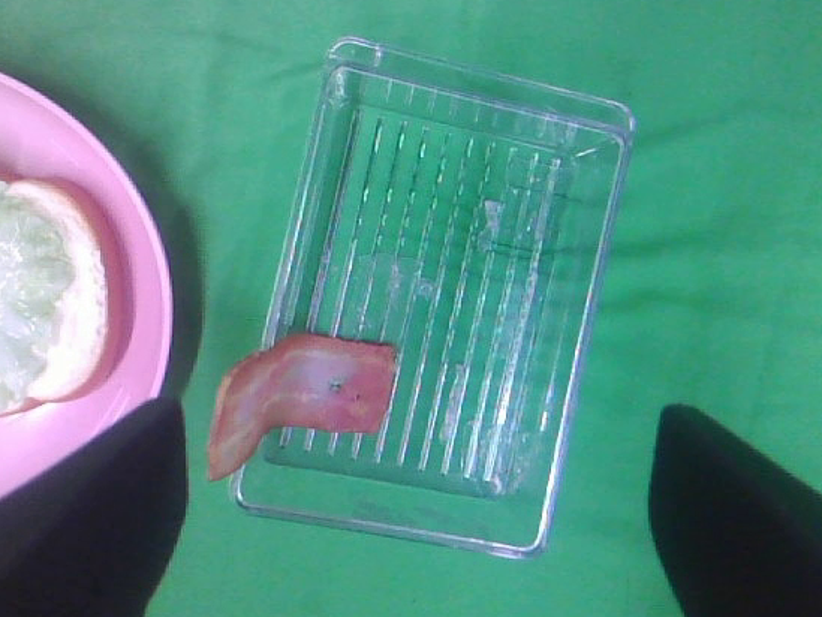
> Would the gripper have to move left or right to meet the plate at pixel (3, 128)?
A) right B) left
B)
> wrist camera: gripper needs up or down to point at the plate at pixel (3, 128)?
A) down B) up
B)
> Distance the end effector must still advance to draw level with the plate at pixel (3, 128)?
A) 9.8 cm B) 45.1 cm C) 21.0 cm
C)
